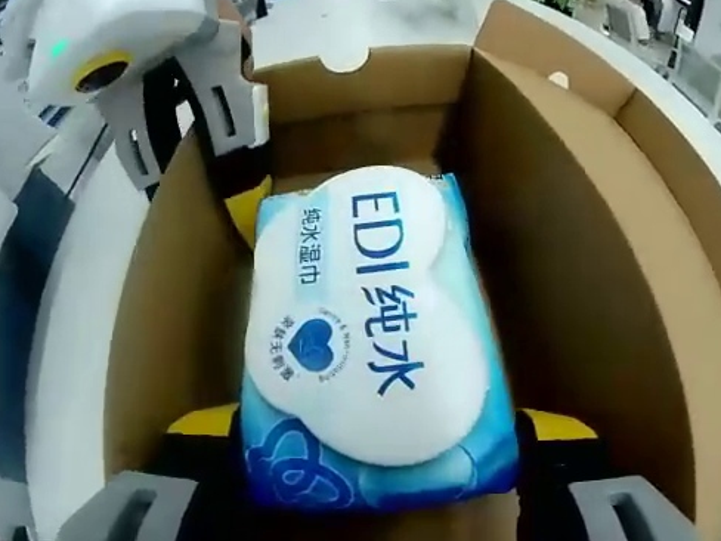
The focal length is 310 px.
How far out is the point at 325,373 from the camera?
0.293ft

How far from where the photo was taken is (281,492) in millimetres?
80

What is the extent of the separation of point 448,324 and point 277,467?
0.235ft

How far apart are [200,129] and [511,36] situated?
7.33 inches

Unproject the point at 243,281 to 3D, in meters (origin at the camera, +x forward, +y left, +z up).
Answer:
(0.169, 0.067, -0.006)

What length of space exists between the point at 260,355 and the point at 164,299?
0.145 ft

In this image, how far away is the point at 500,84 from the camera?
0.413 ft

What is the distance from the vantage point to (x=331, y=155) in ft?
0.678

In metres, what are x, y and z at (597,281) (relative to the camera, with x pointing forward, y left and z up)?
(0.080, -0.077, -0.003)

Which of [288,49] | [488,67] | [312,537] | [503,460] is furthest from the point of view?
[288,49]

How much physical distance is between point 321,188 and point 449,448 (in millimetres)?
108

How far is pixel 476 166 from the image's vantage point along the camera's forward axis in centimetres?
16.8

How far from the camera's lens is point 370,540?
0.102m

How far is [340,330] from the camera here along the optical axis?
9.5 cm

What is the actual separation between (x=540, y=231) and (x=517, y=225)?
1.8 cm

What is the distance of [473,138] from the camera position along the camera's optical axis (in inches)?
6.54

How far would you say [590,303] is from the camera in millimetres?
85

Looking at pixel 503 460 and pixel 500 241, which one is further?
pixel 500 241

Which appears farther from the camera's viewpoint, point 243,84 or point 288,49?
point 288,49

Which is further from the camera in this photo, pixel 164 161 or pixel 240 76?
pixel 164 161

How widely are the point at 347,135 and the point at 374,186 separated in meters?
0.090

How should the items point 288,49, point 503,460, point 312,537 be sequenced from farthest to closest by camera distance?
1. point 288,49
2. point 312,537
3. point 503,460

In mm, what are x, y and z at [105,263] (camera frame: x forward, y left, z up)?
(205, 222, 7)
